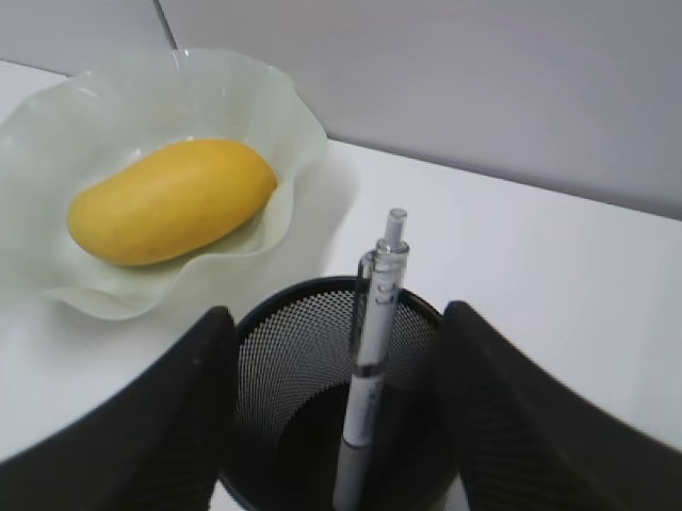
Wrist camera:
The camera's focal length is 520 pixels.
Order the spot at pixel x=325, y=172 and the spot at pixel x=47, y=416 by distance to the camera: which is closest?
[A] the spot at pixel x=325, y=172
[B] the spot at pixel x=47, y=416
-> [B]
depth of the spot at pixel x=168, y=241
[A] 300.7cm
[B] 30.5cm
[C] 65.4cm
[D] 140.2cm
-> [B]
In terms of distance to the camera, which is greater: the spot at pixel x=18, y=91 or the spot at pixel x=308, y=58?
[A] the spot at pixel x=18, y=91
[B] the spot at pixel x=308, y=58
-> [A]
